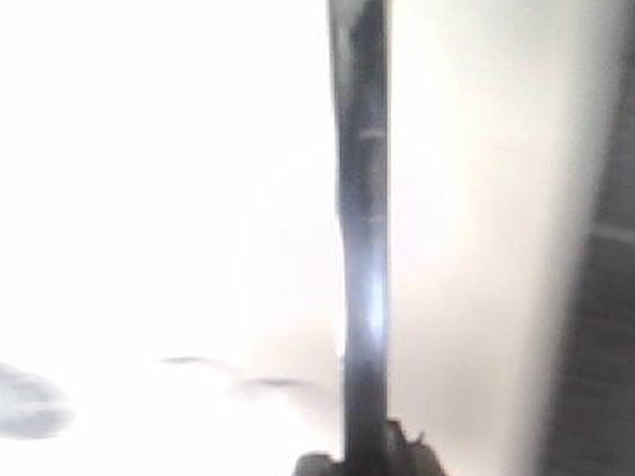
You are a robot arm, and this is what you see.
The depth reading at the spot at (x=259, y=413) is 19.6 cm.
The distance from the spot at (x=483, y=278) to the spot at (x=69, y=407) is 9.8 cm.
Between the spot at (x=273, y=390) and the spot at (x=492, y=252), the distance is 5.8 cm.
